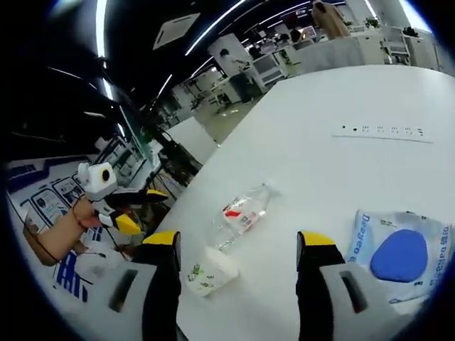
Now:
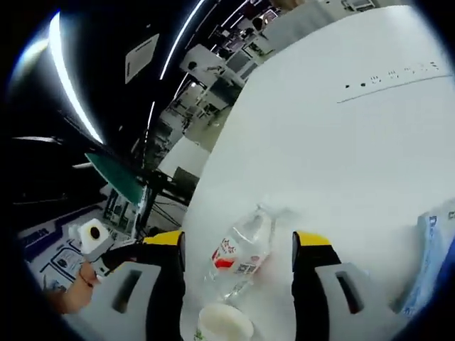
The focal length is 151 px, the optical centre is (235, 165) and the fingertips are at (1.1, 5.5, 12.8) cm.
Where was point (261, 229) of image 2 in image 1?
[261, 198]
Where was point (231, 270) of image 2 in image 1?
[236, 219]
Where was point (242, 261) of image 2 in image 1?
[245, 214]
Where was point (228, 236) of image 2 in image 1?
[240, 196]
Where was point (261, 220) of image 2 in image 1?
[264, 192]
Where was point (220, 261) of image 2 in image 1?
[230, 211]
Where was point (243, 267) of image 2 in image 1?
[245, 218]
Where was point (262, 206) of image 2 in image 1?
[267, 184]
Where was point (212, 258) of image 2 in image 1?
[223, 210]
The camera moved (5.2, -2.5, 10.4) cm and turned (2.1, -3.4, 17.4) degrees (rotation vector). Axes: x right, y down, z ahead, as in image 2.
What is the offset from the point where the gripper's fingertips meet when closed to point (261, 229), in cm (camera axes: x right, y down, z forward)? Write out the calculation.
In image 1: (261, 198)
Lens distortion: too large to triangulate
Depth ~ 16.2 cm
Right of the camera ~ 3.0 cm
Down from the camera ~ 7.4 cm
Offset = (right, down, depth) - fingertips = (3.0, 7.4, 16.2) - (1.1, 5.5, 12.8) = (1.9, 1.9, 3.4) cm
Would the fingertips close on that exact spot? no
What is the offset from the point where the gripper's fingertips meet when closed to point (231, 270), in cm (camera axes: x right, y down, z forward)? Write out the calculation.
In image 1: (236, 219)
Lens distortion: too large to triangulate
Depth ~ 14.2 cm
Right of the camera ~ -0.5 cm
Down from the camera ~ 12.1 cm
Offset = (right, down, depth) - fingertips = (-0.5, 12.1, 14.2) - (1.1, 5.5, 12.8) = (-1.6, 6.6, 1.4) cm
Would the fingertips close on that exact spot? no
